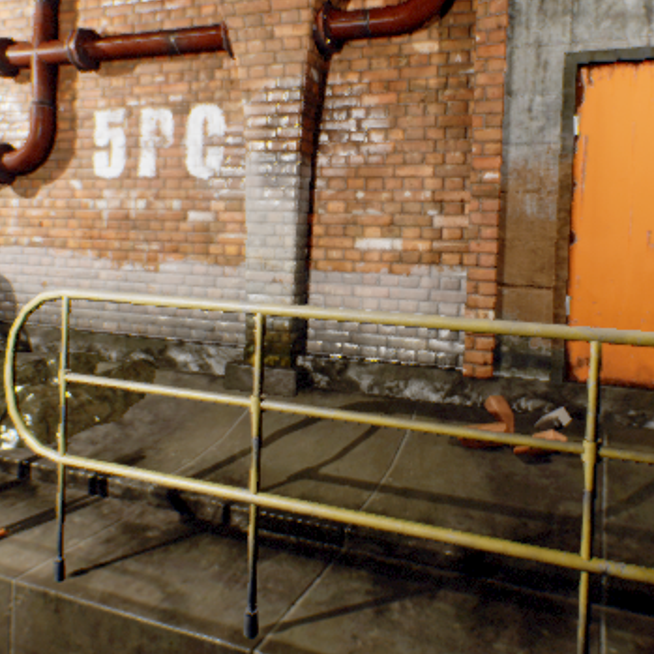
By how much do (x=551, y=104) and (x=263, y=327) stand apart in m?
2.68

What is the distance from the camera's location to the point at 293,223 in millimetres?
4586

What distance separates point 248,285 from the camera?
4.82 metres

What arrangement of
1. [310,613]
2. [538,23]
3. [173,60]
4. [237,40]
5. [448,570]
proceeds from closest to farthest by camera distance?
[310,613] < [448,570] < [538,23] < [237,40] < [173,60]

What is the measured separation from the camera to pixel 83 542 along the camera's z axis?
3.35m

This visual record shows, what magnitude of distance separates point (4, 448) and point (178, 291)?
67.4 inches

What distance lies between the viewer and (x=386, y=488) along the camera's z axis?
11.9ft

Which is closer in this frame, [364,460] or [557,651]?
[557,651]

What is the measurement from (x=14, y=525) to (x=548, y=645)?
2762 mm

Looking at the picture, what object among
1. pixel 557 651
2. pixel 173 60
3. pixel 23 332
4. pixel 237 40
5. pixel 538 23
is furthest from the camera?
pixel 23 332

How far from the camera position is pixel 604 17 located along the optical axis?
3.57 metres

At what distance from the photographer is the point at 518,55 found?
383 cm

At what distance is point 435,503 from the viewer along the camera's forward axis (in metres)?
3.45

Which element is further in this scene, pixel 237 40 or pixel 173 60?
pixel 173 60

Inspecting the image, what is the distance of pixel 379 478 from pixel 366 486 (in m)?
0.11

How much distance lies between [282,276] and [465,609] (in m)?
2.73

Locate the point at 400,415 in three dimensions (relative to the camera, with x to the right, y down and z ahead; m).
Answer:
(0.53, 0.60, 4.26)

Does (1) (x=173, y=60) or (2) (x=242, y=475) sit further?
(1) (x=173, y=60)

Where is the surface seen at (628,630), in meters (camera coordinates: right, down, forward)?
(1.27, 1.25, 2.54)

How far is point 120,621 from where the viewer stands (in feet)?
9.06

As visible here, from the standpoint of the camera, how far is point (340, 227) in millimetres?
4633

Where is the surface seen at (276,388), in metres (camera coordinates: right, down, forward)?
(-0.36, 0.44, 4.69)

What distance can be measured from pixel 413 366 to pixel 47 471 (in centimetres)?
247
